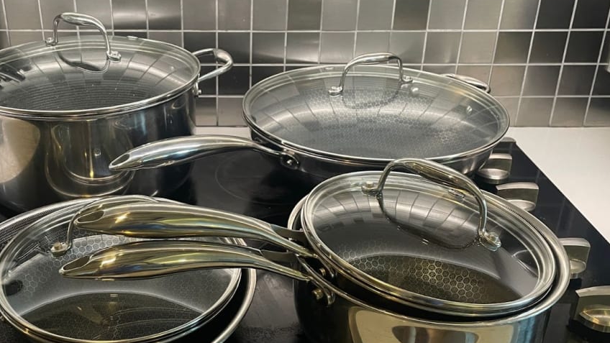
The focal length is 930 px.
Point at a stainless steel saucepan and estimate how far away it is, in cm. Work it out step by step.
Pixel: (358, 241)
Edge pixels: (74, 223), (549, 248)
Size in the image = √((549 − 74)² + (248 − 223)²) = 476 px
Real size ≈ 38.4 cm
Depth = focal length × real size / size in the image = 930 × 38.4 / 476 = 75.0 cm
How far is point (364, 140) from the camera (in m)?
1.016
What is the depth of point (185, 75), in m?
1.002
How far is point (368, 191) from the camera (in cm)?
82.0
